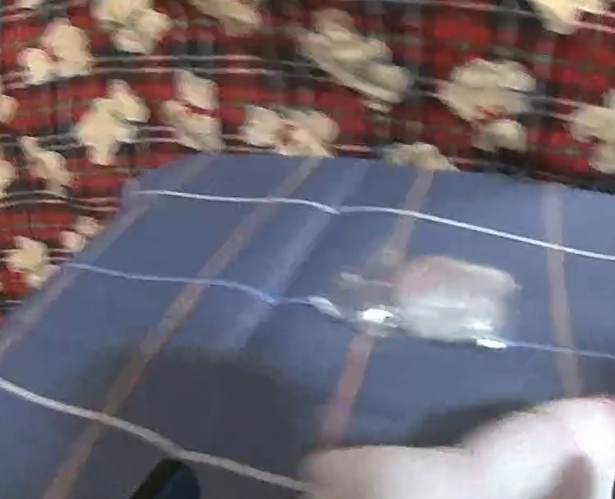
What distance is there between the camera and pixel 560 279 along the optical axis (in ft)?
0.795

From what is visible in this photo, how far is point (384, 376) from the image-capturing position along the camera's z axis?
0.193m

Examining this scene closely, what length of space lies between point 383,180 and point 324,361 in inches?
6.98

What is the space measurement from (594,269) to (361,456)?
0.210m

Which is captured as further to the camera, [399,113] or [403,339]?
[399,113]

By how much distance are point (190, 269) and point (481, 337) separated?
15.4 centimetres

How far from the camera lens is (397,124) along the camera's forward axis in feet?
1.175

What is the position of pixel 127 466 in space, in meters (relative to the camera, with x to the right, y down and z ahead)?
(-0.069, 0.075, 0.161)

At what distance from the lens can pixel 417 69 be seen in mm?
319

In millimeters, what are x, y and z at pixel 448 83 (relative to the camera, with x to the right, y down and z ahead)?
(91, -115, 317)

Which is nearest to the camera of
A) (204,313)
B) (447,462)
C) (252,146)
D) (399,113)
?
(447,462)

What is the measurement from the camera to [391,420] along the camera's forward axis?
17.4 cm

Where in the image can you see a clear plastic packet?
(428,300)

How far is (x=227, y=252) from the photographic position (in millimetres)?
276

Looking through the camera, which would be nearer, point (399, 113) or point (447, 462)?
point (447, 462)

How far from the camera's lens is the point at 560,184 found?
0.327m

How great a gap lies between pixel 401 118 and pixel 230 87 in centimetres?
14.1

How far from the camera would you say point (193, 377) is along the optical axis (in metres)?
0.197
